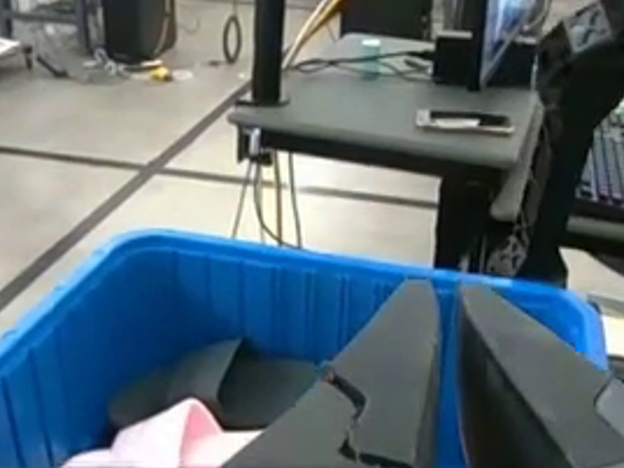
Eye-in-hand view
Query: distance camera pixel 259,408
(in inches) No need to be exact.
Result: roughly 26in
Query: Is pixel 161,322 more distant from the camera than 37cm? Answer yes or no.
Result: yes
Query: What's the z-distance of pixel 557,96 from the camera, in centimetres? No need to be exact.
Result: roughly 65cm
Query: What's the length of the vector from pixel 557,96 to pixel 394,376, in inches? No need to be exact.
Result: roughly 25in
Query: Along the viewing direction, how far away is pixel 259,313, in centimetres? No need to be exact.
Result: roughly 70cm
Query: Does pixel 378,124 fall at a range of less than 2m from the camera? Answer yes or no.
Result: yes
